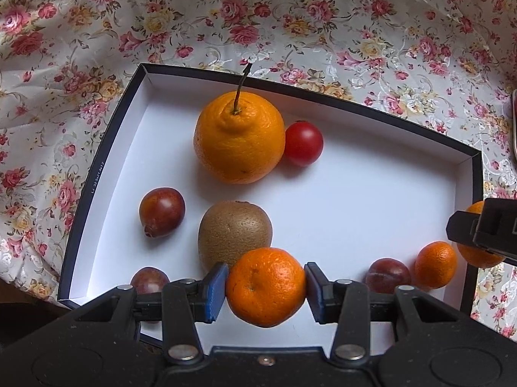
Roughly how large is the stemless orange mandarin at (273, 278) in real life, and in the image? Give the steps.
Actual size ≈ 4.1 cm
Edges: (236, 315), (295, 258)
Size in the image = √((295 − 236)² + (315 − 258)²) = 82 px
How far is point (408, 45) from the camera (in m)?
0.274
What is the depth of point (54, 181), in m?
0.235
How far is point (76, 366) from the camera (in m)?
0.046
